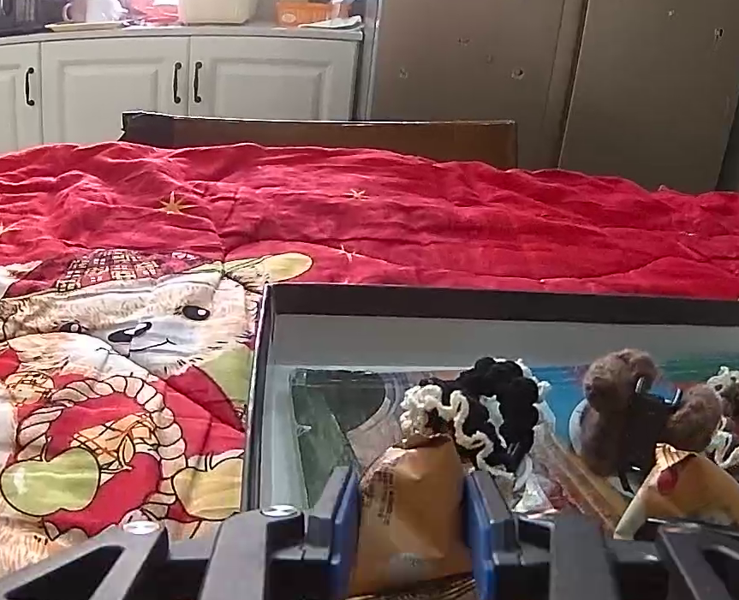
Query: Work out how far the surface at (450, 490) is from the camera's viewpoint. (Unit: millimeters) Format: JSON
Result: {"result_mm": 141}
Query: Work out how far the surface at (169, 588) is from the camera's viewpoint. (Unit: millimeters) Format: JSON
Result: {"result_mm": 89}
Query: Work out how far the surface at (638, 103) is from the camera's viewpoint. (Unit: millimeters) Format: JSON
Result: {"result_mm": 1350}
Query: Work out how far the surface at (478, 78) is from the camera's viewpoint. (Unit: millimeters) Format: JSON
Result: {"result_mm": 1315}
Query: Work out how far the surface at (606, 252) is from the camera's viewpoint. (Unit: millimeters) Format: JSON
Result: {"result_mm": 430}
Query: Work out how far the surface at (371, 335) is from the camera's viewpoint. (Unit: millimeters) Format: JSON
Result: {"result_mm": 271}
